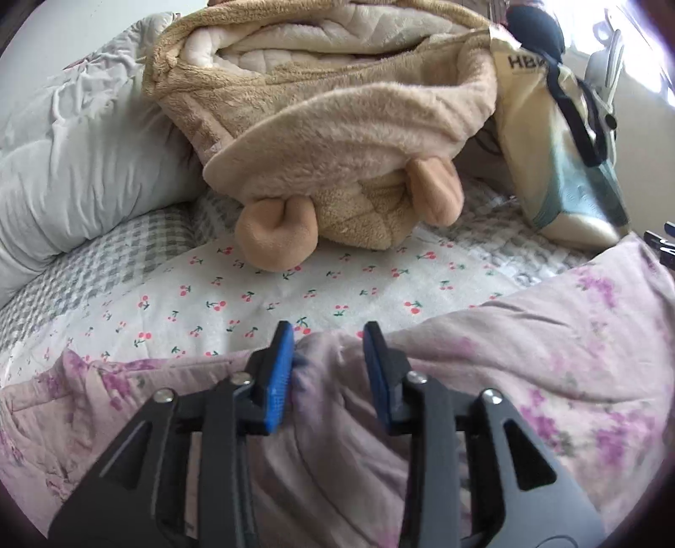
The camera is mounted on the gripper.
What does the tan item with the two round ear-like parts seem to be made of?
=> It seems to be made of soft, fluffy plush fabric.
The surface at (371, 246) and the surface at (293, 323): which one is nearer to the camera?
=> The surface at (293, 323)
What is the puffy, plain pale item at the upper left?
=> It looks like a pillow or a folded quilt.
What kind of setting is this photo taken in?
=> On a bed with bedding
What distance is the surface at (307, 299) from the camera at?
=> 8.2 inches
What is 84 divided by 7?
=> 84 divided by 7 is 12.
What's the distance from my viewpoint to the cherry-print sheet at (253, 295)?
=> 9.0 inches
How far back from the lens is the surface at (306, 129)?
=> 6.9 inches
